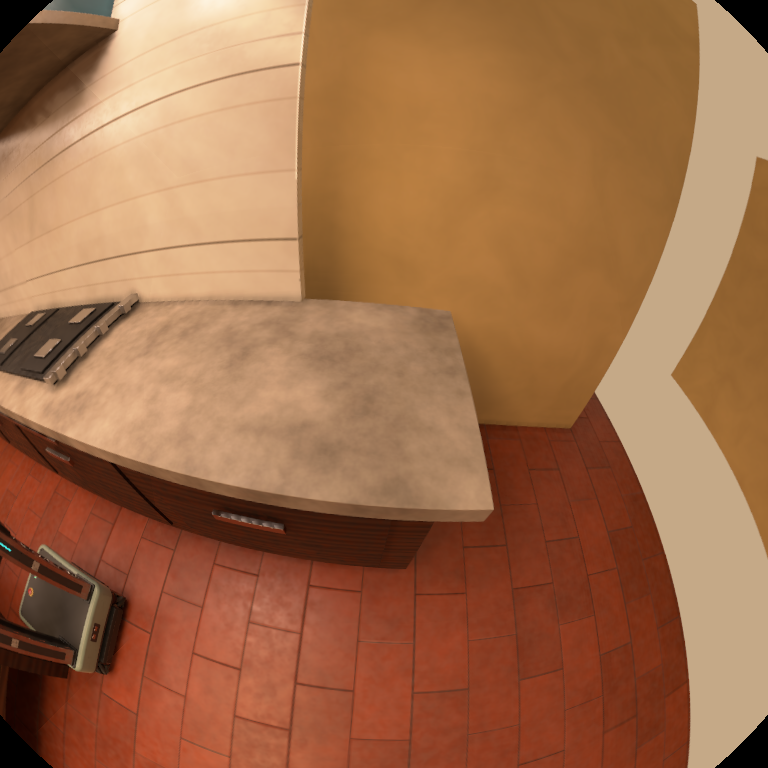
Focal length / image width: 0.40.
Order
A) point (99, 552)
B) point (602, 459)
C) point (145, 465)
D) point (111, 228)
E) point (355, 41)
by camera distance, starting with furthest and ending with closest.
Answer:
point (602, 459) > point (99, 552) > point (111, 228) > point (355, 41) > point (145, 465)

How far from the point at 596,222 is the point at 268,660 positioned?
2.406 metres

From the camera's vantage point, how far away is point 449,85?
2.426 feet

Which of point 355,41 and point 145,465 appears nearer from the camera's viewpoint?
point 145,465

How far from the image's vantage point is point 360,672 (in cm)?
85.3

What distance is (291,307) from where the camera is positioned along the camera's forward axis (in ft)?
3.393

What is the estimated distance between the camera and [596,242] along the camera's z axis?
1096 mm

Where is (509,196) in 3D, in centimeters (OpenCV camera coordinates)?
(52.2, -77.9, 103.1)

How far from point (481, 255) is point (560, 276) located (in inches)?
16.66

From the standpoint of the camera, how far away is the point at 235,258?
94.8cm

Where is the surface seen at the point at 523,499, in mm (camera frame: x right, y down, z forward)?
(796, 659, 1535)

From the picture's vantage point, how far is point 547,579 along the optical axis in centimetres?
117.1

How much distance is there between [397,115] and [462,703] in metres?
2.368

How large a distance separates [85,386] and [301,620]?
1.231 metres

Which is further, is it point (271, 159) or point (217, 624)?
point (217, 624)

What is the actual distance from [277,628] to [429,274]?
1713 mm

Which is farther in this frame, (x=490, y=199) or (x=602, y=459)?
(x=602, y=459)

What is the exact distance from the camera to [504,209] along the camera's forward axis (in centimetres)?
107.2

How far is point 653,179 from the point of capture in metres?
0.807

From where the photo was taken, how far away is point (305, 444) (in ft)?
2.002

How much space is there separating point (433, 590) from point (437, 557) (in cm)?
17.0

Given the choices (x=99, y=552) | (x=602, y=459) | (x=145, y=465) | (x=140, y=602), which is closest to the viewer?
(x=145, y=465)

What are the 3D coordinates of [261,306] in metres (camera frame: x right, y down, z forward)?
(-0.448, -0.283, 1.032)
